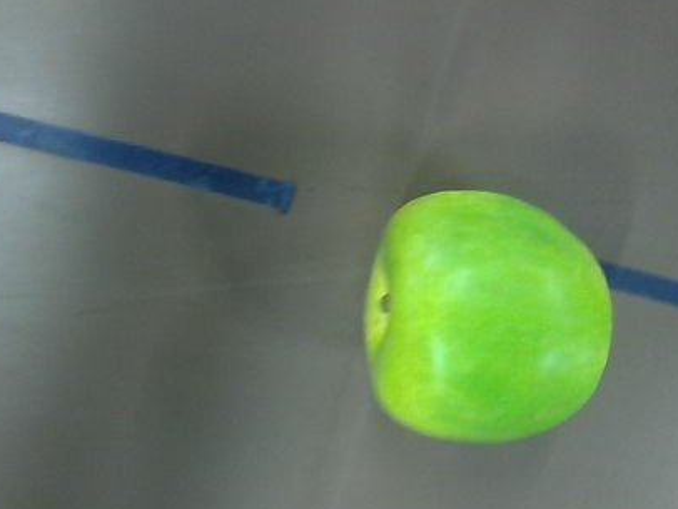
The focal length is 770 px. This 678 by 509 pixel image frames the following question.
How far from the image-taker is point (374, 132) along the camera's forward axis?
31.4cm

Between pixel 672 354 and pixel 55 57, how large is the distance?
29.4cm

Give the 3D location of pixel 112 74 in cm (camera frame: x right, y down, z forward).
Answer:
(-8.8, -7.0, 29.9)

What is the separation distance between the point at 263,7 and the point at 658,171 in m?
0.177

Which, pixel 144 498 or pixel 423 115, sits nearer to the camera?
pixel 423 115

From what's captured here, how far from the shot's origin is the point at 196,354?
13.14 inches

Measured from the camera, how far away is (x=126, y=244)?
31.7cm

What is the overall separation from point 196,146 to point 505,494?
0.219 m

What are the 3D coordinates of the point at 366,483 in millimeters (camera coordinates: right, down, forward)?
(13, 108, 361)

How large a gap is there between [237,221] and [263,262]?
0.021 meters

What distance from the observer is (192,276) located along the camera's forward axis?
0.323 metres

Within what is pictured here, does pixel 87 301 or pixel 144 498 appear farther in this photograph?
pixel 144 498

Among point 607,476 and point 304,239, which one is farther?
point 607,476

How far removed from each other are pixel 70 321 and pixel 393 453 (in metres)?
0.157

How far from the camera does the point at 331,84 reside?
0.308m

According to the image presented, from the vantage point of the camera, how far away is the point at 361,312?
33.5 centimetres

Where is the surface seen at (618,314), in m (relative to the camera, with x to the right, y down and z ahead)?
(0.124, 0.027, 0.349)

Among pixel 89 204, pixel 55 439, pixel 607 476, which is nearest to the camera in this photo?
pixel 89 204

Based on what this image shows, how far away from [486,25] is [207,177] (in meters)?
0.125

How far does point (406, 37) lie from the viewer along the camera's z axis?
1.003ft

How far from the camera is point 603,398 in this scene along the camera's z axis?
36.1 centimetres

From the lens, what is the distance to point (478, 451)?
362 millimetres

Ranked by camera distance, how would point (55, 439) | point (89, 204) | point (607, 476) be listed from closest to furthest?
point (89, 204)
point (55, 439)
point (607, 476)
